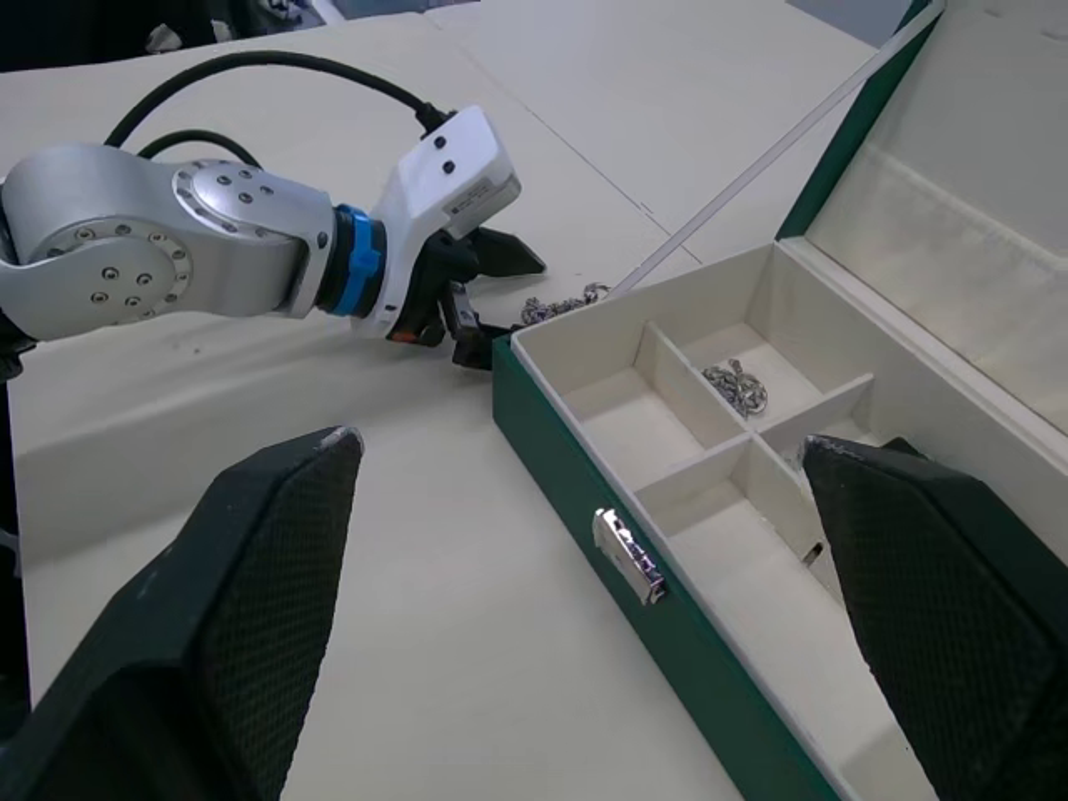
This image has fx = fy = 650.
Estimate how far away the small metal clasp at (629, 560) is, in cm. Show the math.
True size ≈ 3.7 cm
Edges: (594, 512), (658, 600)
Size in the image = sqrt((658 - 594)^2 + (600 - 512)^2) = 109 px
Distance = focal length * true size / size in the image = 650 * 3.7 / 109 = 22.1 cm
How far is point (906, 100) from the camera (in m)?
0.292
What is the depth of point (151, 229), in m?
0.238
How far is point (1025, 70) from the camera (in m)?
0.256
